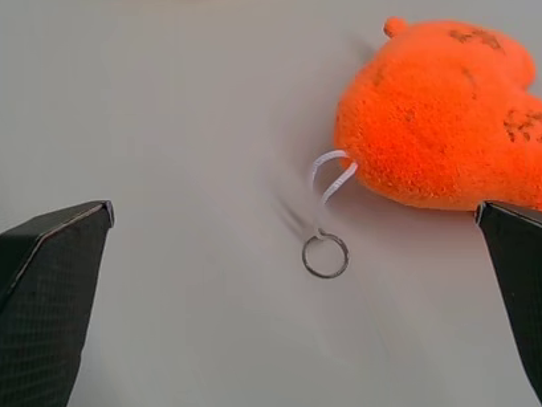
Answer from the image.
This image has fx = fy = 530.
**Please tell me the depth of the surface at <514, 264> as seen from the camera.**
In camera coordinates, the surface at <514, 264> has a depth of 90 millimetres.

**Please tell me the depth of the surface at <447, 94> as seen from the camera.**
In camera coordinates, the surface at <447, 94> has a depth of 174 millimetres.

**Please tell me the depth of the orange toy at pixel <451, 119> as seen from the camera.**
In camera coordinates, the orange toy at pixel <451, 119> has a depth of 172 millimetres.

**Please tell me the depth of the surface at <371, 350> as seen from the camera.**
In camera coordinates, the surface at <371, 350> has a depth of 185 millimetres.

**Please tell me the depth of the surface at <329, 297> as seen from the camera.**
In camera coordinates, the surface at <329, 297> has a depth of 194 millimetres.

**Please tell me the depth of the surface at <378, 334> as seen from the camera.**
In camera coordinates, the surface at <378, 334> has a depth of 187 millimetres.

